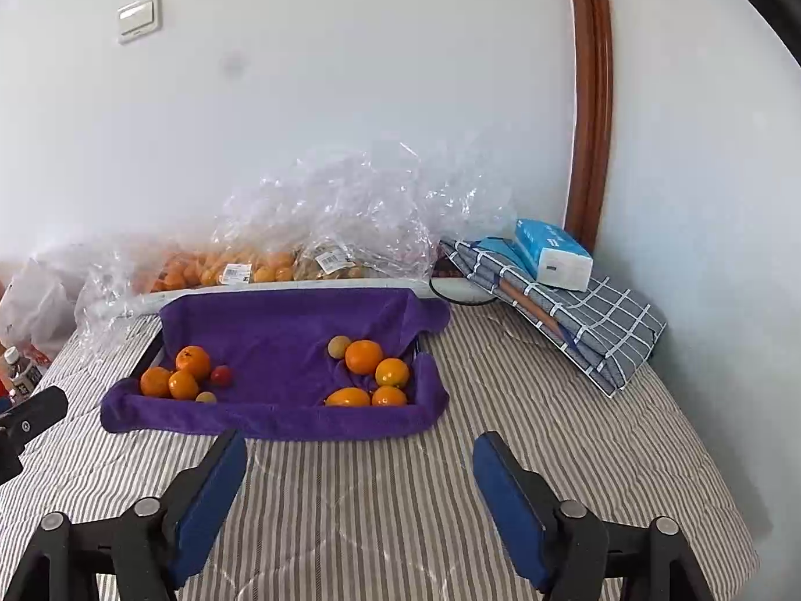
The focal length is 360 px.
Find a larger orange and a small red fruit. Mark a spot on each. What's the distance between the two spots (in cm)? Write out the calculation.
Larger orange: at (364, 355), depth: about 37.5 cm
Small red fruit: at (222, 376), depth: about 37.5 cm
Difference across the image: about 15.8 cm
Depth difference = 37.5 - 37.5 = 0.0 cm
Total distance = sqrt(difference across the image^2 + depth difference^2) = sqrt(15.8^2 + 0.0^2) = 15.8 cm
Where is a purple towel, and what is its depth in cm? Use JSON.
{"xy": [273, 337], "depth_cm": 44.3}
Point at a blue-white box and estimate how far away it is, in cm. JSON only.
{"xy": [555, 258], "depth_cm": 44.0}
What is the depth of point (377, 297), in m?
0.462
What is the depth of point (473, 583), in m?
0.212
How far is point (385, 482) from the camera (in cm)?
29.0
